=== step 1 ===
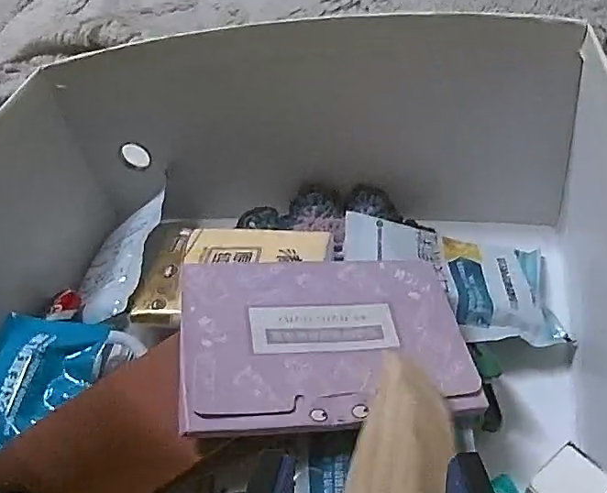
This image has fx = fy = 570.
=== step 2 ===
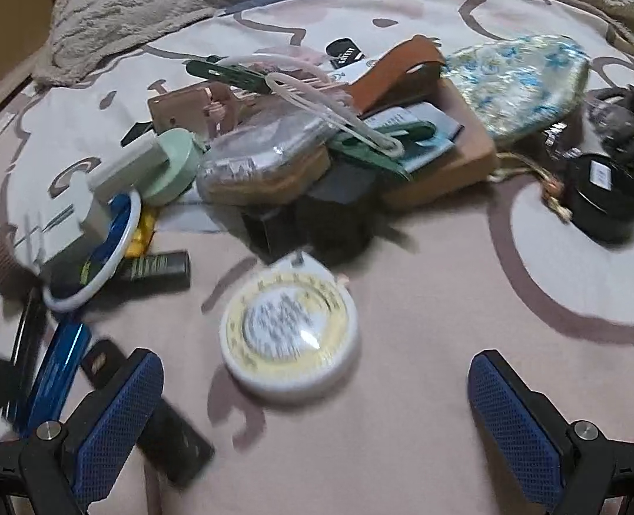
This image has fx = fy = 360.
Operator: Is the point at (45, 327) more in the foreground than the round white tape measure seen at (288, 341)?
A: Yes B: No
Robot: B
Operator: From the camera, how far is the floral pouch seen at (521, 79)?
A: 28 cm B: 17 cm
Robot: B
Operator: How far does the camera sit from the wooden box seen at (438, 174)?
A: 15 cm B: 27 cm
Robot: A
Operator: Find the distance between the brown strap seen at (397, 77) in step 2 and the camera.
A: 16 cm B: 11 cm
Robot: A
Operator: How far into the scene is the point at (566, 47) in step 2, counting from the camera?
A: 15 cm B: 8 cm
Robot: A
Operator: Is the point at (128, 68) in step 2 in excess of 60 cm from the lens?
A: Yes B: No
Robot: B
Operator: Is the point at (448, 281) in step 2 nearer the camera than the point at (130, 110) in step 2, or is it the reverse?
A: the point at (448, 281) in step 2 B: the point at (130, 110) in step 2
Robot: A
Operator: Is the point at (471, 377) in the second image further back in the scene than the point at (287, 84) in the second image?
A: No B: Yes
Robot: A
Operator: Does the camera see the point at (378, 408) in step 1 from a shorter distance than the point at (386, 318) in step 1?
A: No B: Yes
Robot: B
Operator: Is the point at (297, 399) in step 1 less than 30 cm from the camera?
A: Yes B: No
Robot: A
